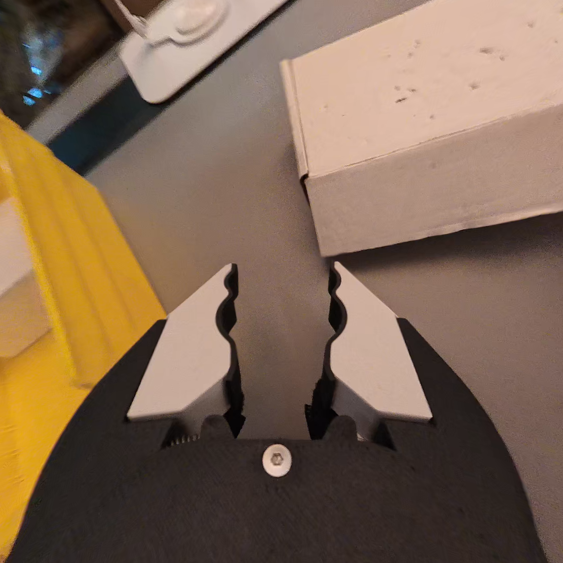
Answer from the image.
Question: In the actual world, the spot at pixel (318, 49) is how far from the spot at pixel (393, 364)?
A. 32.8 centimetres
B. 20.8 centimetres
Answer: B

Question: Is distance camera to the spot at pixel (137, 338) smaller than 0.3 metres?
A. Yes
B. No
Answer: A

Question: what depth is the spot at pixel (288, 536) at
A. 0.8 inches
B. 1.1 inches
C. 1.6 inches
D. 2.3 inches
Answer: C

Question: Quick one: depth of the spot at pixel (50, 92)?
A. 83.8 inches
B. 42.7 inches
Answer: A

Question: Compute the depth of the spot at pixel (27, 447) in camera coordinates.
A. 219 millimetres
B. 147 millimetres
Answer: A

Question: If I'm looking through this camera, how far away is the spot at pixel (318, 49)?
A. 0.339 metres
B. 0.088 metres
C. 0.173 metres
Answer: C

